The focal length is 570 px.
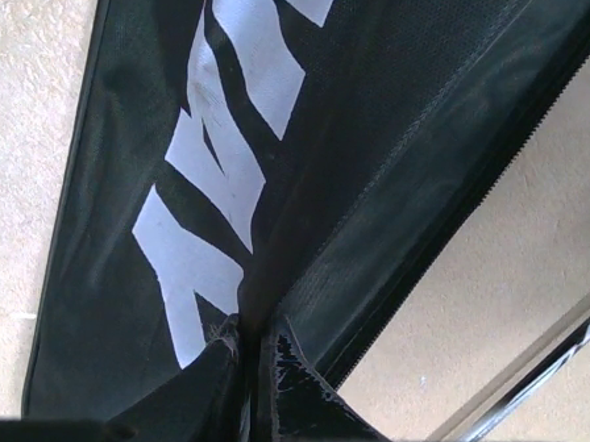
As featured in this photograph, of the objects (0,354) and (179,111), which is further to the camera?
(0,354)

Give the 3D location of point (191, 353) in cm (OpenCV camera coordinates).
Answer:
(-4.1, 5.2, 22.0)

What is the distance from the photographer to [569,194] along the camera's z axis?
0.22m

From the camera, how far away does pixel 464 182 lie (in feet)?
0.69

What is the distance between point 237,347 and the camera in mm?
116

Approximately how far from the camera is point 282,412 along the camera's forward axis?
8.3 centimetres

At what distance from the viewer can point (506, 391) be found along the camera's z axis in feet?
0.85

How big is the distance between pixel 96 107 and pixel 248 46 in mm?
53

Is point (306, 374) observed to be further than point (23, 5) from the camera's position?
No

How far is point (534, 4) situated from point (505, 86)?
27 millimetres

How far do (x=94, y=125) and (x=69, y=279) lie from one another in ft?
0.20

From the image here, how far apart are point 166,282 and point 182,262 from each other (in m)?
0.01

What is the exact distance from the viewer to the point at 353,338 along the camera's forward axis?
23.4 centimetres

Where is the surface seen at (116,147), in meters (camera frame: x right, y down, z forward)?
(-0.060, -0.024, 0.189)

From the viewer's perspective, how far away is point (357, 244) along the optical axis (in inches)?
8.35

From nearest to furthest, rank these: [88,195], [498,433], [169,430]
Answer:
[169,430] → [88,195] → [498,433]

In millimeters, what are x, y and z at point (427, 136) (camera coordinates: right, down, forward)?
(46, -30, 198)

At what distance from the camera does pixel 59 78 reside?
0.585 feet

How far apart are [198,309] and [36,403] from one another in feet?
0.28

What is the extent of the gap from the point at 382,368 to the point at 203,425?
17.9 centimetres

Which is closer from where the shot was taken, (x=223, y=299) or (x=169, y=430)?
(x=169, y=430)

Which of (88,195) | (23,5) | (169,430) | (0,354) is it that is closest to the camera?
(169,430)

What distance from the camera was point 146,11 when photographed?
0.17 m
